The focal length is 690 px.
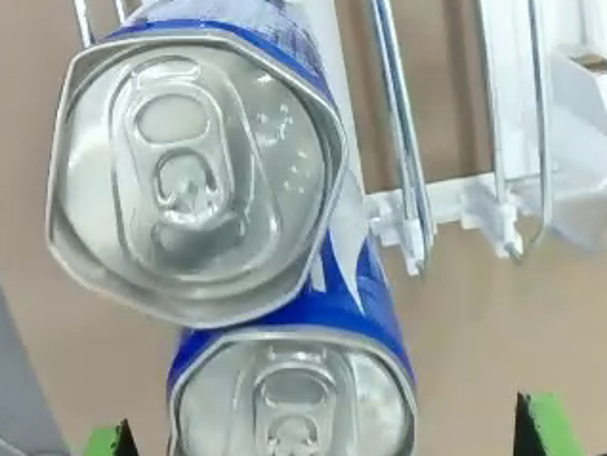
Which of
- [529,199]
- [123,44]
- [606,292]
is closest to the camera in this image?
[123,44]

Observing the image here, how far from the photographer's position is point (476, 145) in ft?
0.830

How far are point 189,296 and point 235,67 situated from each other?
1.59 inches

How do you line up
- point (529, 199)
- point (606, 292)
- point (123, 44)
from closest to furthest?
point (123, 44)
point (529, 199)
point (606, 292)

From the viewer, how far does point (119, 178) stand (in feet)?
0.356

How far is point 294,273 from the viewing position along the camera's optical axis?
11.7 centimetres

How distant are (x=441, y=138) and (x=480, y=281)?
6.6cm

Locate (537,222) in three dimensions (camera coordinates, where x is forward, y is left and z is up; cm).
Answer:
(27.0, -9.5, 0.2)

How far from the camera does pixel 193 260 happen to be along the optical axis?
11.5cm

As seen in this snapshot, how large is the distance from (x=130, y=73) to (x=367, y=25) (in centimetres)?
14.9

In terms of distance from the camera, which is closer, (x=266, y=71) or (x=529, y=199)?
(x=266, y=71)

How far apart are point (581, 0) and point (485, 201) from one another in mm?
84

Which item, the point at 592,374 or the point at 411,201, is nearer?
the point at 411,201

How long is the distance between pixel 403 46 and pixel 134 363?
17.3cm

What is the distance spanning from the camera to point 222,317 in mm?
119

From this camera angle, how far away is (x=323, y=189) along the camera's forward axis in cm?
11.3

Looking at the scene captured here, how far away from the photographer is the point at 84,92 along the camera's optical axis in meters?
0.103

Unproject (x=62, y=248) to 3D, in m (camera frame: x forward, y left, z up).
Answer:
(0.112, 0.041, -0.003)

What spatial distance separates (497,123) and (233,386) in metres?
0.159

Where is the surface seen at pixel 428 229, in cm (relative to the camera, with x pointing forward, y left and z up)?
(25.4, -4.7, -0.1)

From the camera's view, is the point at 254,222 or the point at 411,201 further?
the point at 411,201

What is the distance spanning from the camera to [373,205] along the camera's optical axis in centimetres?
25.9

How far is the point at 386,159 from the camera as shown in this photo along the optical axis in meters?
0.254
